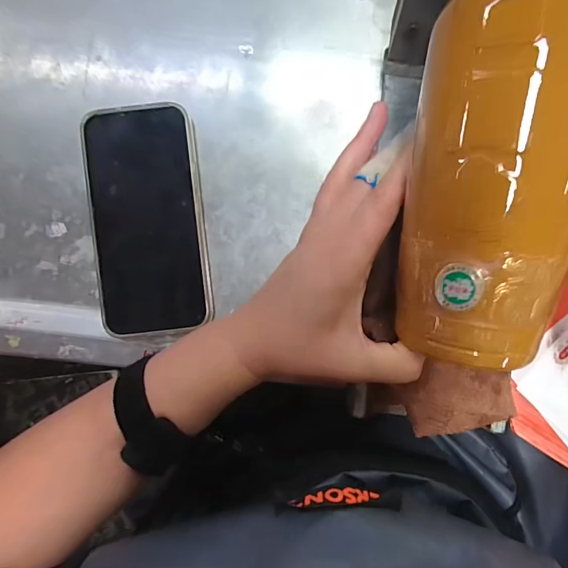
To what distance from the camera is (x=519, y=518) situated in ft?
0.967

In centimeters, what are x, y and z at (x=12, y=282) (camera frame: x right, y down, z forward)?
(-19.4, 0.1, 31.1)

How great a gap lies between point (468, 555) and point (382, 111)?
239mm

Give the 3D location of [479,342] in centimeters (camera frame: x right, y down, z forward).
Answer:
(9.3, 2.8, 17.0)

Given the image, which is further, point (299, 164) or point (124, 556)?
point (299, 164)

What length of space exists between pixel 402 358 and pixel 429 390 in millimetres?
42

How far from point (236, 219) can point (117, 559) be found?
21.2 cm

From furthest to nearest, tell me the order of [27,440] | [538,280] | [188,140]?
1. [188,140]
2. [27,440]
3. [538,280]

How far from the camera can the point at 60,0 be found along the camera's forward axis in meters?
0.321

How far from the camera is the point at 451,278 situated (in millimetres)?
168

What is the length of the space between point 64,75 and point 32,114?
0.119ft

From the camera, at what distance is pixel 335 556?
156 mm

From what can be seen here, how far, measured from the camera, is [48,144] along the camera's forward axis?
31.6 centimetres

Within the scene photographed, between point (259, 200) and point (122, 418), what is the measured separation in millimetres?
170

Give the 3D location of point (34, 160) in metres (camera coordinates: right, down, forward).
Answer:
(-0.178, -0.087, 0.318)

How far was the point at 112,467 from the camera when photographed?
0.238 m

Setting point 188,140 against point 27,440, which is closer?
point 27,440

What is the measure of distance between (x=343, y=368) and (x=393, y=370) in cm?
2.7

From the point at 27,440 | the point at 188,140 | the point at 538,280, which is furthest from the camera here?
the point at 188,140

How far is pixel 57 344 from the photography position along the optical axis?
0.296m

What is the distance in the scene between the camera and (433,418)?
24.3 cm

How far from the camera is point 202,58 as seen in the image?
304 mm

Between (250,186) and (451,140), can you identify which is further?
(250,186)
